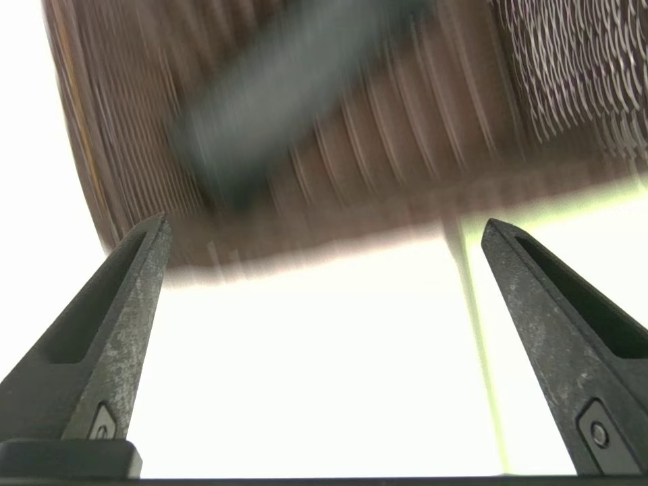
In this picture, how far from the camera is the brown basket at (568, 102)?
Maybe 272 millimetres.
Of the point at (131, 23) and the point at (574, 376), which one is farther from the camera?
The point at (131, 23), I'd say.
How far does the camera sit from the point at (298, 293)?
Around 305 millimetres.
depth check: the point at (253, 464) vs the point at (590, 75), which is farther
The point at (253, 464) sits farther back.
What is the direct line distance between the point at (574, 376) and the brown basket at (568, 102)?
Roughly 236 millimetres.
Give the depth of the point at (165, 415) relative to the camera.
Close to 295 millimetres.
